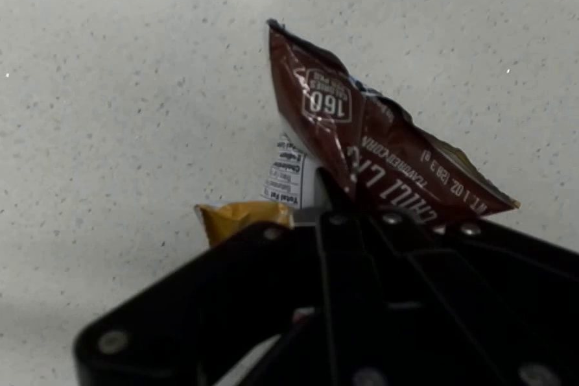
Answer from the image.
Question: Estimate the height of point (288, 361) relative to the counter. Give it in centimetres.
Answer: 22.3 centimeters

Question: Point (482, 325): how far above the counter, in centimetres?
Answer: 22.8 centimeters

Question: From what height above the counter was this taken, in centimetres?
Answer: 29.6 centimeters

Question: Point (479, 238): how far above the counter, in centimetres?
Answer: 19.2 centimeters

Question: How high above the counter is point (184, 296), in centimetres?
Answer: 20.4 centimeters

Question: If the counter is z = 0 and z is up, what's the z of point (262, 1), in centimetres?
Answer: 0.0 centimeters

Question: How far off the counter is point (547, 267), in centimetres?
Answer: 20.6 centimeters

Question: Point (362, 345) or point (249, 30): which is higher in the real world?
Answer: point (362, 345)

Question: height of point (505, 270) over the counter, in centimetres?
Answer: 19.8 centimeters

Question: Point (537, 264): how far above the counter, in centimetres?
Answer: 20.4 centimeters

